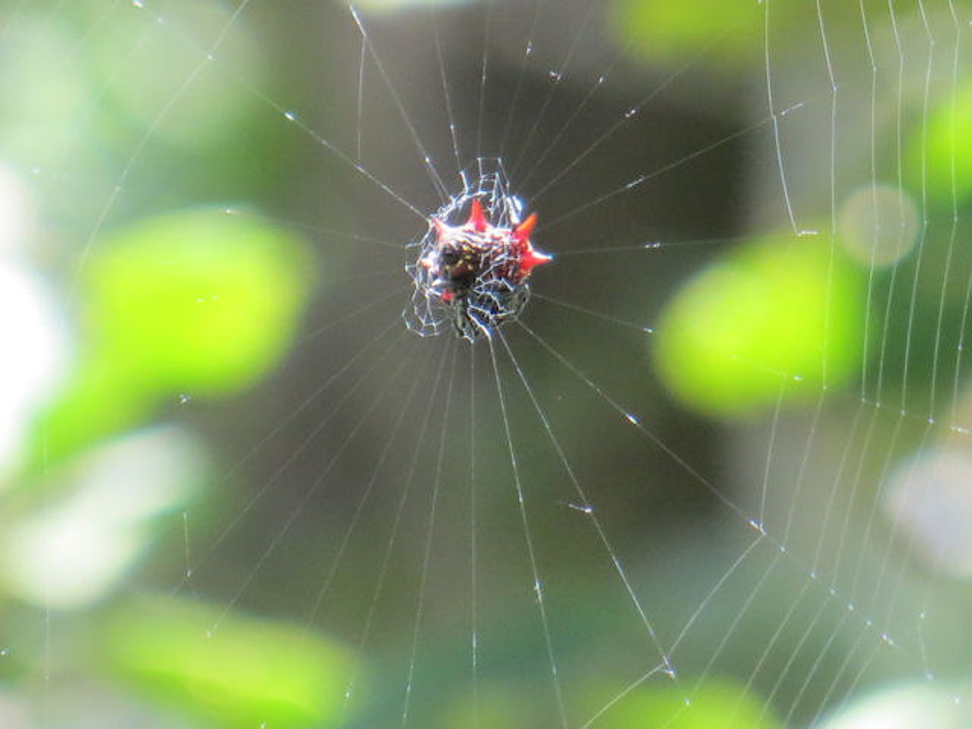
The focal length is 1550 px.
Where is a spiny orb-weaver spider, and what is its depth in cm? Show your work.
Location: (473, 258)
Edge pixels: (439, 333), (501, 164)
Size in the image = sqrt((501 - 439)^2 + (333 - 164)^2) = 180 px
Actual size ≈ 1.4 cm
Distance = focal length * actual size / size in the image = 1550 * 1.4 / 180 = 12.1 cm
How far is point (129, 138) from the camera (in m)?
0.121
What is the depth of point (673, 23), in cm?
12.7
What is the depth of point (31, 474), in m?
0.100
